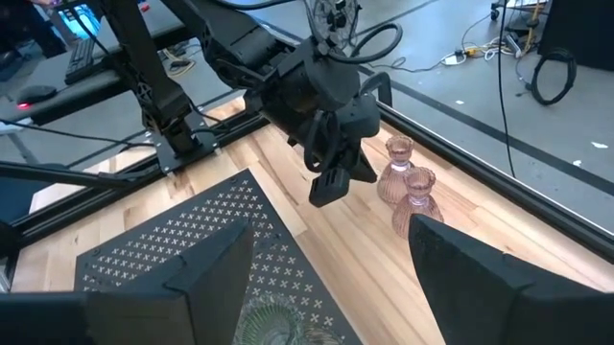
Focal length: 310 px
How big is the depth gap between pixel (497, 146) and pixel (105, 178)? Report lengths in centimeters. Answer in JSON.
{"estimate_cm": 106.1}

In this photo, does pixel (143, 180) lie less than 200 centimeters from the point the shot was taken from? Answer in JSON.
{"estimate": true}

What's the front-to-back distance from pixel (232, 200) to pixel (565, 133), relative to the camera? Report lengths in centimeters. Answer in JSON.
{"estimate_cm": 126.6}

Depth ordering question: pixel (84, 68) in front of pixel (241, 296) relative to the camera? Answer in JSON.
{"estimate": false}

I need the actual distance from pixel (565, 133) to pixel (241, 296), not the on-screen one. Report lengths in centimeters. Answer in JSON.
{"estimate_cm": 208.9}

